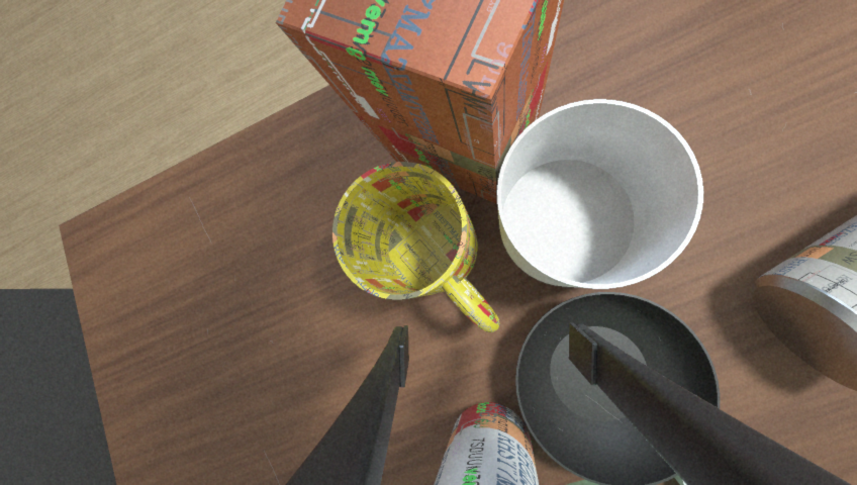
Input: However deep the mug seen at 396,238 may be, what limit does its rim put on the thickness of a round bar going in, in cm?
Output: Around 6.6 centimeters
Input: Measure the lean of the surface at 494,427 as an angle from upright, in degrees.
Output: Around 0 degrees
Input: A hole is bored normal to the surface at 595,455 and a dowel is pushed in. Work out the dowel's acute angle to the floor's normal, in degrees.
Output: Around 54 degrees
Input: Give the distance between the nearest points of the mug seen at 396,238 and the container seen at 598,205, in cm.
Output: Around 1.6 centimeters
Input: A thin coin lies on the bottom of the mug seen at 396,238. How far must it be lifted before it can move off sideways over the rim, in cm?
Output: Around 9.0 centimeters
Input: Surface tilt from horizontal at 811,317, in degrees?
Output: Around 90 degrees
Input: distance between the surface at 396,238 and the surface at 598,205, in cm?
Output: Around 14.5 centimeters
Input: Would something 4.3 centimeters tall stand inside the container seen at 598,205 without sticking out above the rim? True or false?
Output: True
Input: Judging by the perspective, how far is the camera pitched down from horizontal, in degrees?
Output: Around 77 degrees
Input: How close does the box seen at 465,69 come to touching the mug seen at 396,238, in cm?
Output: Around 1.3 centimeters
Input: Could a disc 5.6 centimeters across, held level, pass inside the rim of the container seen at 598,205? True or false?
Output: True
